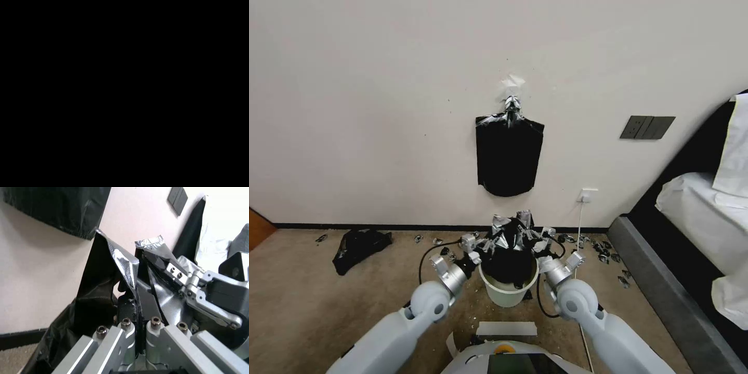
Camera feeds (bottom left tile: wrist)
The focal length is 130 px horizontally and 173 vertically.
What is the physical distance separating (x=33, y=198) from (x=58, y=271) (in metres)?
0.21

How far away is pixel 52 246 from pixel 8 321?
24.6 centimetres

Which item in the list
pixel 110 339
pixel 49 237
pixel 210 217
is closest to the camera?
pixel 110 339

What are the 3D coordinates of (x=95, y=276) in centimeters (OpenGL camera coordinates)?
(-3.3, 0.6, -14.8)

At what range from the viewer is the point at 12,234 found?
0.33 meters

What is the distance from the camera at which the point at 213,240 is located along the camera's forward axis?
2.921 feet

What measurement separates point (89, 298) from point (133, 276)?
0.06 m

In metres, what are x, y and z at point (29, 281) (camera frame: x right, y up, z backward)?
(-0.310, 0.004, -0.406)

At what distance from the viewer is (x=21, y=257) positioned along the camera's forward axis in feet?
1.20

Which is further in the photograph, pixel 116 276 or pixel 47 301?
pixel 47 301

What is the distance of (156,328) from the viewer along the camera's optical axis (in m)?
0.10

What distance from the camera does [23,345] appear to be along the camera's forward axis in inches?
18.59

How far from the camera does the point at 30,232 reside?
353 mm

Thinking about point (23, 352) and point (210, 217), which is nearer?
point (23, 352)

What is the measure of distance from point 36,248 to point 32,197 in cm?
14.1

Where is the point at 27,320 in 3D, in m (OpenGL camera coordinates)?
(-0.357, -0.103, -0.460)

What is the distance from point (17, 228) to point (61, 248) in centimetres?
11.9

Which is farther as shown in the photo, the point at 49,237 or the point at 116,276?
the point at 49,237

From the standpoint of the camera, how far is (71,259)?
46.5 cm

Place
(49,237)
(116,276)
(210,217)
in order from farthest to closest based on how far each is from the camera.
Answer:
(210,217) → (49,237) → (116,276)

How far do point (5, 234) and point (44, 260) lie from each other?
104 mm

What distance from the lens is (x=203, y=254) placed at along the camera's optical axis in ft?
2.97

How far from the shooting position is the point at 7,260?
349mm
